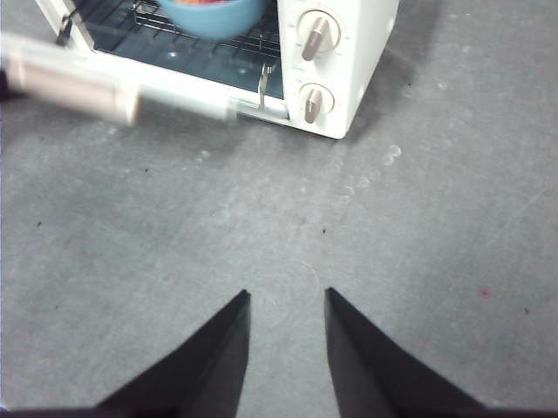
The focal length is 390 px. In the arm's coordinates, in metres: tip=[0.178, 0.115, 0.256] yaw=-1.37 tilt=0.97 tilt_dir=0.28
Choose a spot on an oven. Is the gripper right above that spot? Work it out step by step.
Oven: pixel (299, 71)
Spot straight below the gripper: (315, 407)
Error right in the picture ≈ -0.001 m
Error up in the picture ≈ 0.264 m
Picture right, in the arm's axes = (cos(yaw), sin(yaw)) = (cos(-1.37), sin(-1.37)) = (0.199, -0.980)
Picture up, in the arm's axes = (-sin(yaw), cos(yaw)) = (0.980, 0.199)
Move = error right × picture right + error up × picture up = -0.001 × (0.199, -0.980) + 0.264 × (0.980, 0.199) = (0.259, 0.054) m
Target = tip + move = (0.178, 0.115) + (0.259, 0.054) = (0.437, 0.169) m
Distance to move = √(0.259² + 0.054²) = 0.265 m
Lined up (within 0.02 m)? 0.265 ≥ 0.02, so no
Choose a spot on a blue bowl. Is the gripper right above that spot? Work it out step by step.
Blue bowl: pixel (227, 19)
Spot straight below the gripper: (315, 407)
Error right in the picture ≈ -0.063 m
Error up in the picture ≈ 0.293 m
Picture right, in the arm's axes = (cos(yaw), sin(yaw)) = (cos(-1.37), sin(-1.37)) = (0.199, -0.980)
Picture up, in the arm's axes = (-sin(yaw), cos(yaw)) = (0.980, 0.199)
Move = error right × picture right + error up × picture up = -0.063 × (0.199, -0.980) + 0.293 × (0.980, 0.199) = (0.275, 0.120) m
Target = tip + move = (0.178, 0.115) + (0.275, 0.120) = (0.453, 0.235) m
Distance to move = √(0.275² + 0.120²) = 0.300 m
Lined up (within 0.02 m)? 0.300 ≥ 0.02, so no
